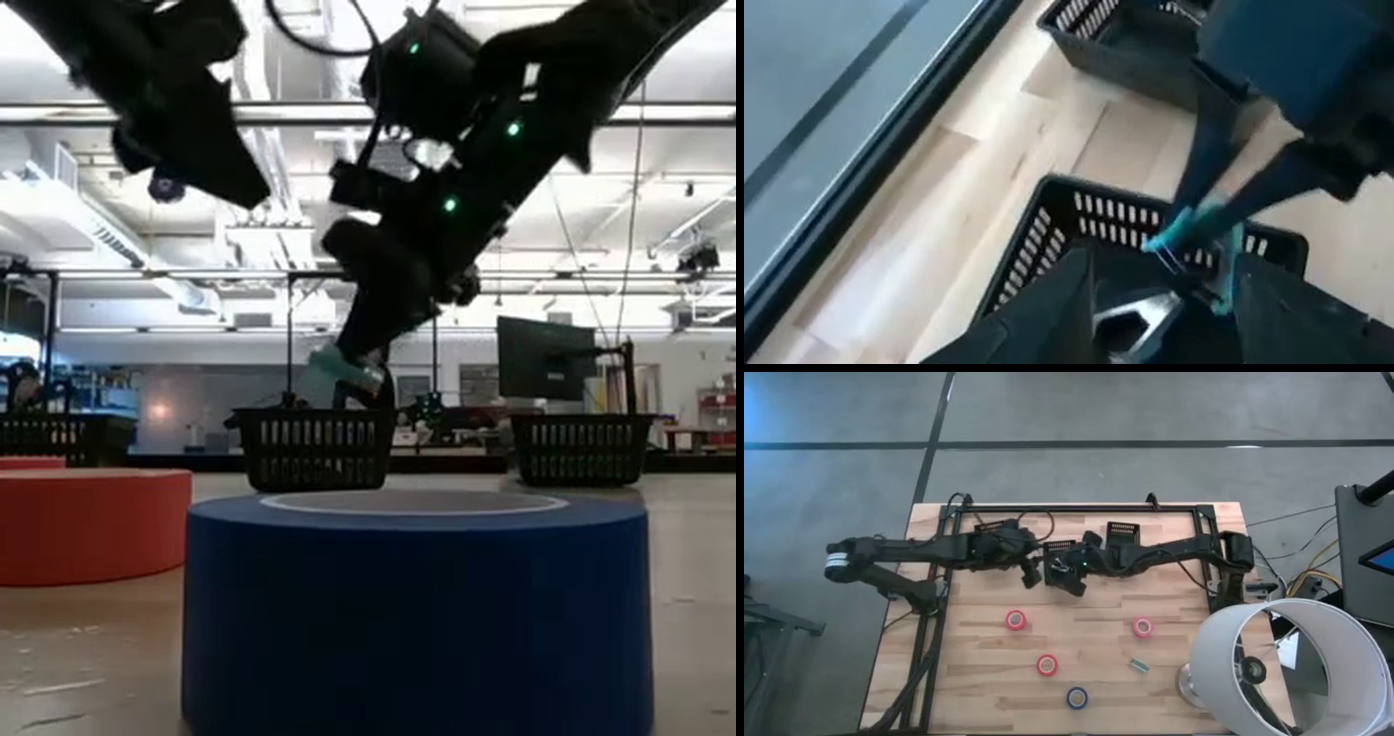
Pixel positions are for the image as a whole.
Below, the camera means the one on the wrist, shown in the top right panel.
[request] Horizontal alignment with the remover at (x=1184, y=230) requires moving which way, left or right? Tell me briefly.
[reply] Should be right.
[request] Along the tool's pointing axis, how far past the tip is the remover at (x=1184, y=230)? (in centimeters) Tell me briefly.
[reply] 10.7 cm more.
